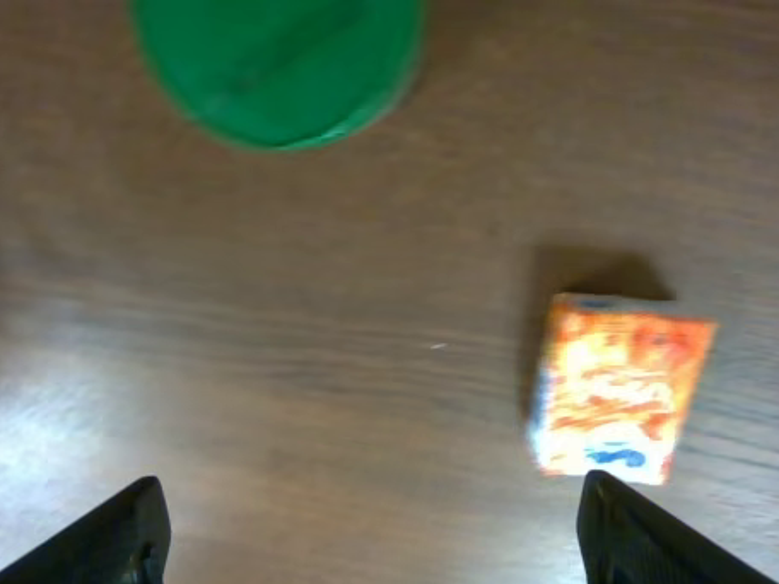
am I lined up on the green lid to within 30 mm
Write 1 for yes and 0 for no.
=> 0
Tool tip moves 32 mm along its heading. Still short of the green lid afterwards? Write 1 for yes and 0 for no.
=> 1
Is 200 mm more than the distance from the fingertips to the orange packet? Write 1 for yes and 0 for no.
=> 1
